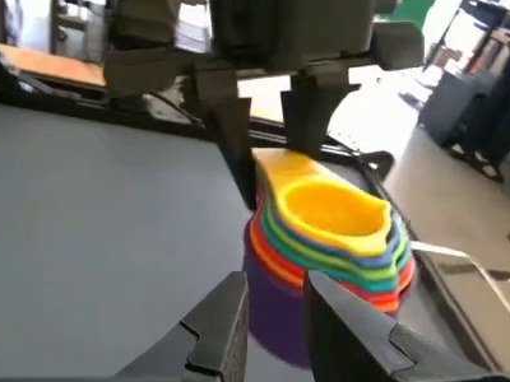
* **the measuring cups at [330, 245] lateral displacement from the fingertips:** 2.6 centimeters right.
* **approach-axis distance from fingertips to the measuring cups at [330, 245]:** 6.5 centimeters.
